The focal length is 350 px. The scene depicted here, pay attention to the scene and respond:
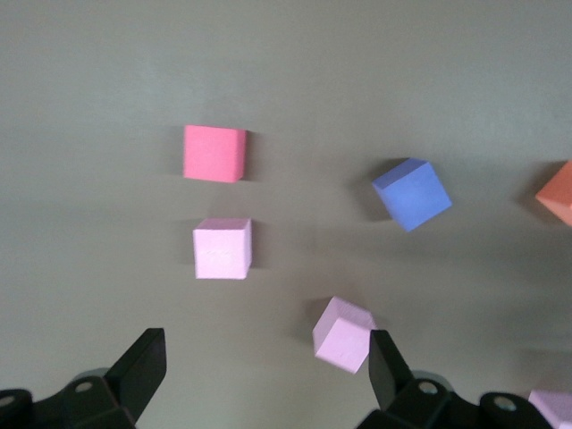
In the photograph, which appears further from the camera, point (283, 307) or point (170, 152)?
point (283, 307)

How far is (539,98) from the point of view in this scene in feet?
1.388

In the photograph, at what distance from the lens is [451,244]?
471mm

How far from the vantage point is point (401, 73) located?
420 millimetres

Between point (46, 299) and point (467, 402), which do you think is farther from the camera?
point (46, 299)

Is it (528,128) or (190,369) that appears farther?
(190,369)

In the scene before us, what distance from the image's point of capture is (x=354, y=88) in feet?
1.396

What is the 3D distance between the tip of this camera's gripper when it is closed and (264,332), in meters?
0.364

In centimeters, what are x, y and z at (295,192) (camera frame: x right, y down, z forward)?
(0.9, -3.4, 45.9)

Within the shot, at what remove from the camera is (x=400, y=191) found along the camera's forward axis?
0.395 m

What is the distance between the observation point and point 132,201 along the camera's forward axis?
46.7 centimetres

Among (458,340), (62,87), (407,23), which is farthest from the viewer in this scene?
(458,340)

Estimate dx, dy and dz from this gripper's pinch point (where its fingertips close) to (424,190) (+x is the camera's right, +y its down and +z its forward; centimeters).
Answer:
(16.5, -9.4, 22.9)

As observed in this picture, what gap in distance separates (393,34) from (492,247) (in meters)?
0.307

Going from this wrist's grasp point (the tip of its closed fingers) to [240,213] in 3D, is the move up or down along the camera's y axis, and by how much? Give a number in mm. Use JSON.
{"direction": "up", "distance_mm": 69}

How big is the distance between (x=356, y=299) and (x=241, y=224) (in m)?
0.198

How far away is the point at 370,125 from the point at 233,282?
28.2cm

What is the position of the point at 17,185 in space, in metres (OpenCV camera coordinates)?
(-0.368, -0.045, 0.465)

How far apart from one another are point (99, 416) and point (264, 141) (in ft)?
1.275

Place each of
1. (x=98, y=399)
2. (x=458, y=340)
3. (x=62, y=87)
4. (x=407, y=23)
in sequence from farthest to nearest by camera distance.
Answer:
(x=458, y=340) > (x=62, y=87) > (x=407, y=23) > (x=98, y=399)

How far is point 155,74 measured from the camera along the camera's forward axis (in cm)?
42.7

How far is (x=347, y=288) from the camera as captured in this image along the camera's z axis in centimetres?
49.0

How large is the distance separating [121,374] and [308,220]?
36.5cm

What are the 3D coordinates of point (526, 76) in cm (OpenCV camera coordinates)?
(29.0, -17.3, 41.8)

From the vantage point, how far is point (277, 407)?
0.543 metres

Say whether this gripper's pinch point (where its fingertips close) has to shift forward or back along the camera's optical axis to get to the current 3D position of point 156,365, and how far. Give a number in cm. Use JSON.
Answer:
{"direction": "back", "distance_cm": 2.1}
